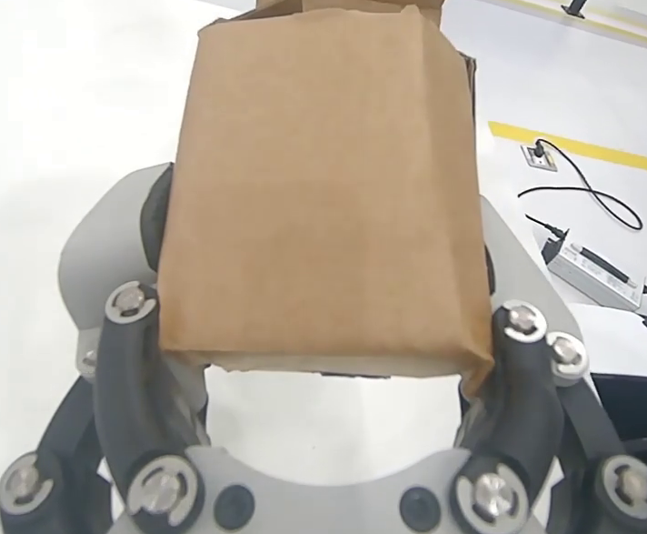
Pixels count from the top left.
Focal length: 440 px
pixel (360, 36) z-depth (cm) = 10
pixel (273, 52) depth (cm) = 10
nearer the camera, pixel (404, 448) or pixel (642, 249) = pixel (404, 448)
